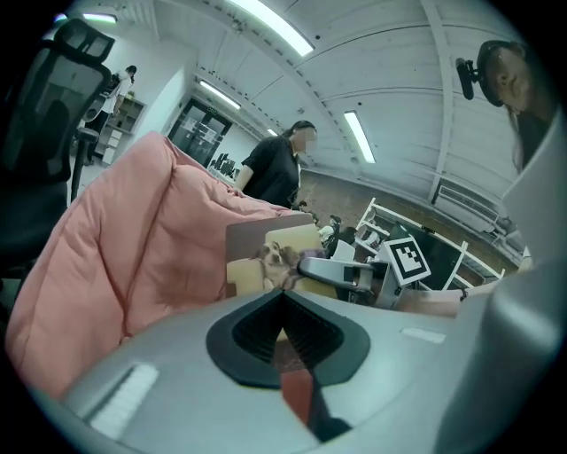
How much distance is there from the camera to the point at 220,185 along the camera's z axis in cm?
38.9

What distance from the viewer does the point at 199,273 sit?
0.333 m

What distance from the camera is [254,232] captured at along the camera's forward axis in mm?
227

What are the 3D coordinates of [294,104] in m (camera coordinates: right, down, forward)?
(0.247, -2.833, 2.438)

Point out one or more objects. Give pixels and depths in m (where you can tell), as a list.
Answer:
- book [265, 258]: 0.204 m
- pink backrest [150, 238]

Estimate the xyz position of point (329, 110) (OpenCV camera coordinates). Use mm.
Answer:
(922, -2377, 2137)

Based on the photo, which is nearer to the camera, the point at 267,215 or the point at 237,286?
the point at 237,286

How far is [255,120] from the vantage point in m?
3.872

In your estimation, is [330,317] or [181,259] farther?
[181,259]

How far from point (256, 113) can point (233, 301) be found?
15.734ft

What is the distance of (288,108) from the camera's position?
2702 mm

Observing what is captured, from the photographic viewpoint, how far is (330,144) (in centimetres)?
338.5

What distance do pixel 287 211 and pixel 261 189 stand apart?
0.391m

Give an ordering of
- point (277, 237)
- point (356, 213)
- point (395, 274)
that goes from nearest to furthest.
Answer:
point (395, 274)
point (277, 237)
point (356, 213)

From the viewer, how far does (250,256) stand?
20.6 centimetres

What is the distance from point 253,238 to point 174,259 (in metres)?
0.255

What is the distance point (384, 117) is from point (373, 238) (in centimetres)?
237.5

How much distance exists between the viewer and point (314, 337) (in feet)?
0.229
